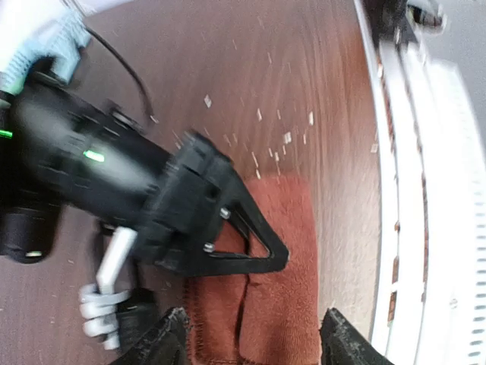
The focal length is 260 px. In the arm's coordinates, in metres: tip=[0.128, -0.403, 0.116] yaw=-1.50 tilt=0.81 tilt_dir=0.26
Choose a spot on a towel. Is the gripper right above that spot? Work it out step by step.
Towel: pixel (277, 304)
Spot straight below the gripper: (278, 304)
Error right in the picture ≈ -0.001 m
Error up in the picture ≈ -0.001 m
Picture right, in the arm's axes = (cos(yaw), sin(yaw)) = (cos(-1.50), sin(-1.50)) = (0.071, -0.997)
Picture up, in the arm's axes = (-sin(yaw), cos(yaw)) = (0.997, 0.071)
Move = error right * picture right + error up * picture up = -0.001 * (0.071, -0.997) + (-0.001) * (0.997, 0.071) = (-0.001, 0.001) m
Goal = tip + move = (0.128, -0.403) + (-0.001, 0.001) = (0.127, -0.402) m
Length of the move = sqrt((-0.001)^2 + 0.001^2) = 0.001 m
Lined up (within 0.02 m)? 0.001 < 0.02, so yes
